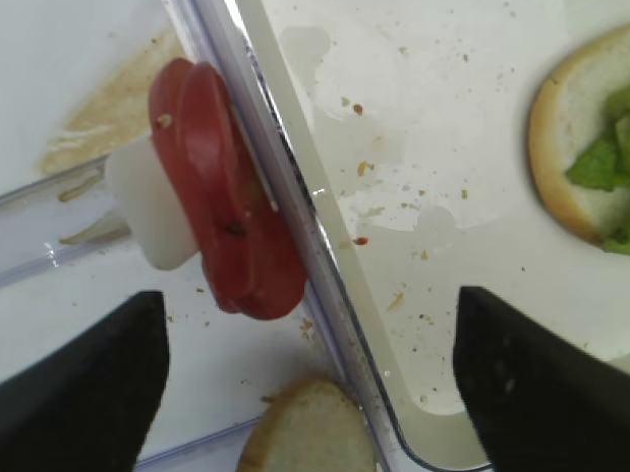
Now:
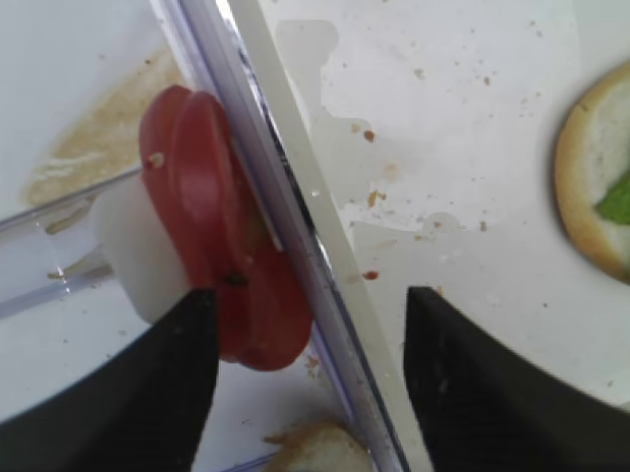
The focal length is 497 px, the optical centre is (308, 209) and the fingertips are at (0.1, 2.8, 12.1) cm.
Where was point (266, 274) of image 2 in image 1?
[263, 230]
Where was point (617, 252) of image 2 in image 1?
[587, 215]
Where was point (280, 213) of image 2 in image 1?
[276, 180]
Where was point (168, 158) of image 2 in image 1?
[175, 118]
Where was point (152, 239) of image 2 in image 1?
[159, 192]
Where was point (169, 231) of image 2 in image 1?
[174, 185]
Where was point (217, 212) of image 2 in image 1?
[218, 164]
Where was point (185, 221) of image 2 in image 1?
[190, 173]
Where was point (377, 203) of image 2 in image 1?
[366, 173]
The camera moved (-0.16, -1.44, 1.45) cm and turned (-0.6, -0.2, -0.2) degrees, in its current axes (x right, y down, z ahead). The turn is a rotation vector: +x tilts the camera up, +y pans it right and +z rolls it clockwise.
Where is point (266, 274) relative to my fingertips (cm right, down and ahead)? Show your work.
In image 1: (263, 230)
Lens distortion: small
Without the rotation = (263, 230) rotated by (0.6, 0.2, 0.2) degrees = (265, 225)
Parallax in y = 225 - 274 = -49 px
Pixels from centre = 225 - 209 = 16 px
Depth = (focal length · move down - pixels from centre · move ahead) / parallax = (497 · (-1.44) - 16 · 1.45) / (-49) = (-715.68 - 23.2) / (-49) = -738.88 / (-49) = 15.1 cm
Right of the camera = (x - centre x) · depth / focal length = (266 - 308) · 15.1 / 497 = -1.3 cm
Down from the camera = (y - centre y) · depth / focal length = (274 - 209) · 15.1 / 497 = 2.0 cm
Offset = (right, down, depth) - fingertips = (-1.3, 2.0, 15.1) - (0.1, 2.8, 12.1) = (-1.4, -0.8, 3.0) cm
Is that point where the fingertips would close? no
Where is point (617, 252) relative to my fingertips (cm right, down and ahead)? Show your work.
In image 1: (587, 215)
Lens distortion: small
Without the rotation = (587, 215) rotated by (0.6, 0.2, 0.2) degrees = (589, 211)
Parallax in y = 211 - 252 = -41 px
Pixels from centre = 211 - 209 = 2 px
Depth = (focal length · move down - pixels from centre · move ahead) / parallax = (497 · (-1.44) - 2 · 1.45) / (-41) = (-715.68 - 2.9) / (-41) = -718.58 / (-41) = 17.5 cm
Right of the camera ≈ 10.7 cm
Down from the camera ≈ 1.5 cm
Offset = (right, down, depth) - fingertips = (10.7, 1.5, 17.5) - (0.1, 2.8, 12.1) = (10.6, -1.3, 5.4) cm
Is that point where the fingertips would close? no
